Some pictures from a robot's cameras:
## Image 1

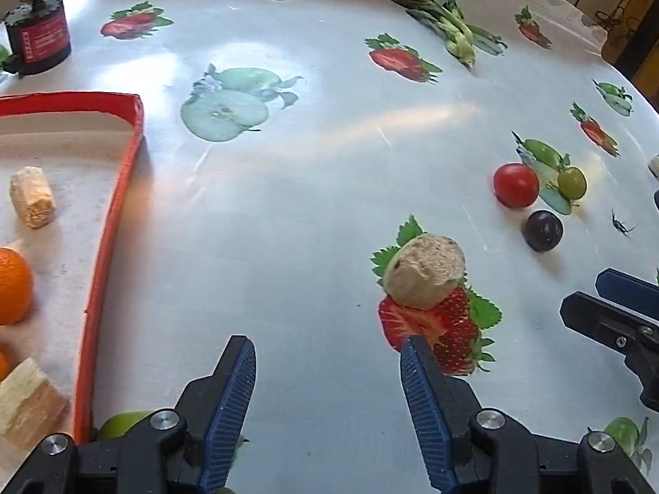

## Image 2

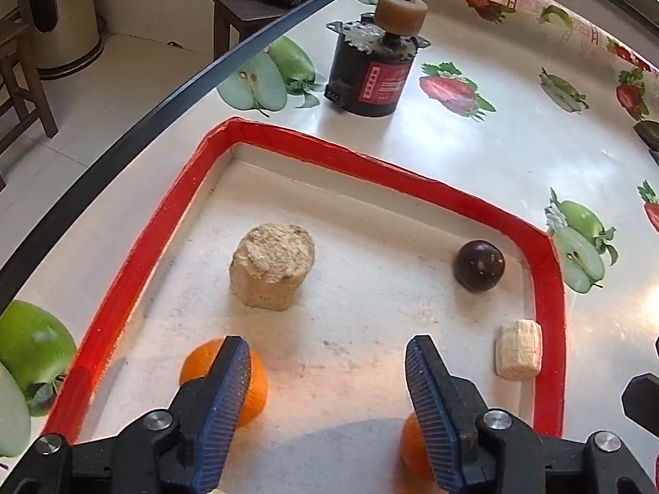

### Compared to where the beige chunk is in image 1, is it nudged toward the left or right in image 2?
left

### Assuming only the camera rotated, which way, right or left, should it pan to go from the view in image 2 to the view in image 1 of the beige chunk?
left

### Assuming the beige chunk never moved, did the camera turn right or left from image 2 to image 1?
left

